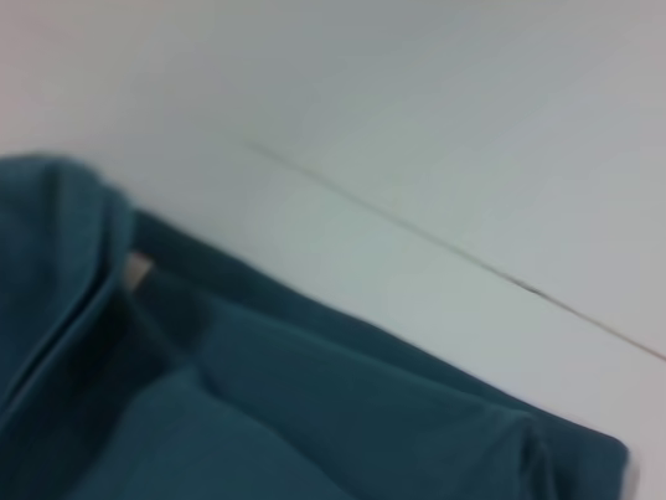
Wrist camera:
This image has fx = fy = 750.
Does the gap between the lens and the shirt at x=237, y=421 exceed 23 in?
no
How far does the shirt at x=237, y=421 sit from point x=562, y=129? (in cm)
about 24.8 cm
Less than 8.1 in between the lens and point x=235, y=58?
no
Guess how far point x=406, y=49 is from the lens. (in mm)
about 438 mm
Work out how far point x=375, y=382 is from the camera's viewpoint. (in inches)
about 11.1 in
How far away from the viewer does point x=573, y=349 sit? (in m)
about 0.313 m
